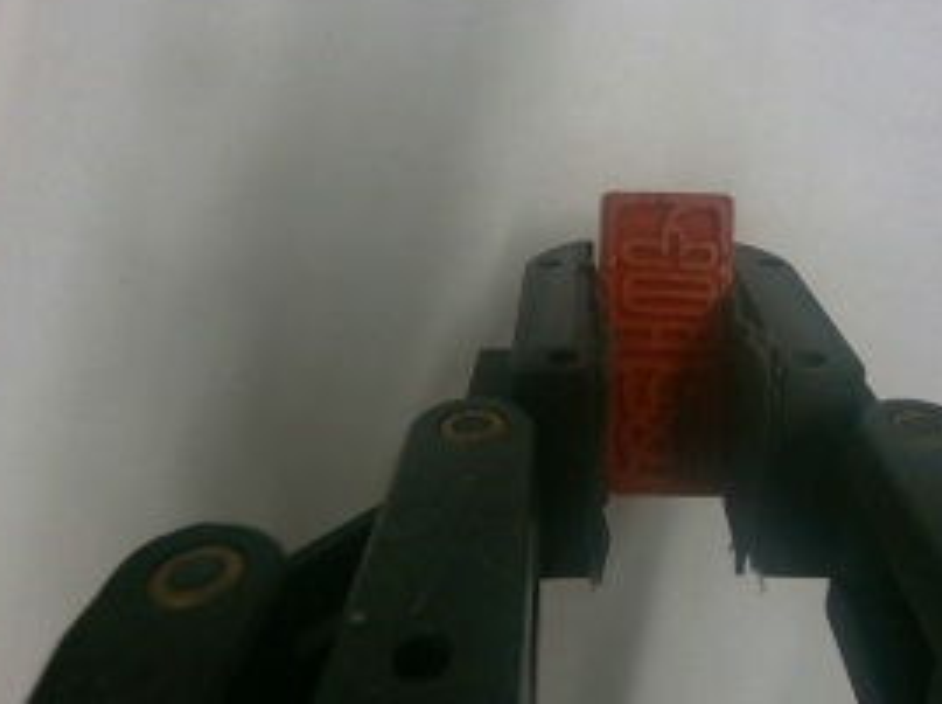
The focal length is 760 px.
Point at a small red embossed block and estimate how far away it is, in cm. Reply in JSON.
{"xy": [667, 229], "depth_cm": 9.0}
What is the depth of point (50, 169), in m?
0.131
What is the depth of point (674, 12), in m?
0.129
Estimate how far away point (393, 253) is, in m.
0.130
